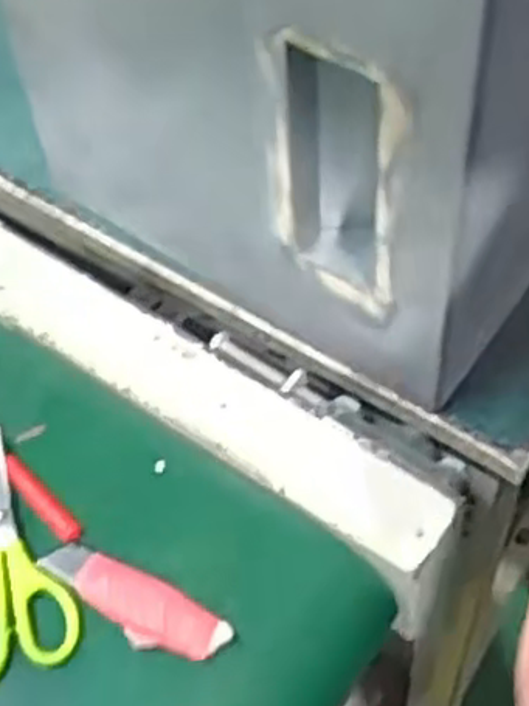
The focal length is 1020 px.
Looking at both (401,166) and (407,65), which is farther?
(401,166)

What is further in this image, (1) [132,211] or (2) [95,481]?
(1) [132,211]

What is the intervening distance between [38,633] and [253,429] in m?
0.145

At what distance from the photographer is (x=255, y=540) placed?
1.759 ft

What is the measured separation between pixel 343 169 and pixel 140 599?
23.8cm

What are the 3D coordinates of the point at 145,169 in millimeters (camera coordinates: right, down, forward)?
(-73, -112, 622)

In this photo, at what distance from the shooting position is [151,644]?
1.687 feet

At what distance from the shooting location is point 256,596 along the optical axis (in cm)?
52.3

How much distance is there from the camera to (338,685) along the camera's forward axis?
0.529 meters

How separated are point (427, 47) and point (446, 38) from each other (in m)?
0.010

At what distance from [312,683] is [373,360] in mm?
169

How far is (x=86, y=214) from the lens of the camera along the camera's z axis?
2.279 feet

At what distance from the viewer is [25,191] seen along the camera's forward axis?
2.329 ft

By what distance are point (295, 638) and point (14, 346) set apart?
24.2 centimetres

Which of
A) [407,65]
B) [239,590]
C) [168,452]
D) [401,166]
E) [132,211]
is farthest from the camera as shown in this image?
[132,211]

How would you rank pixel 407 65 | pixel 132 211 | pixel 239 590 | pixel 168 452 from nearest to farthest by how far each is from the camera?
pixel 407 65
pixel 239 590
pixel 168 452
pixel 132 211

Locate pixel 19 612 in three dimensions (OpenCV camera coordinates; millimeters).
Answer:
(-118, 124, 533)

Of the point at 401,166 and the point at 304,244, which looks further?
the point at 304,244

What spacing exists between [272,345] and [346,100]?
0.637 feet

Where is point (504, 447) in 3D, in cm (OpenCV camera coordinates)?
(13.4, 5.2, 56.9)

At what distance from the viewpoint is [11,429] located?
594mm

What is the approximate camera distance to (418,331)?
0.530m

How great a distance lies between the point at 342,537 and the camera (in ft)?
1.758
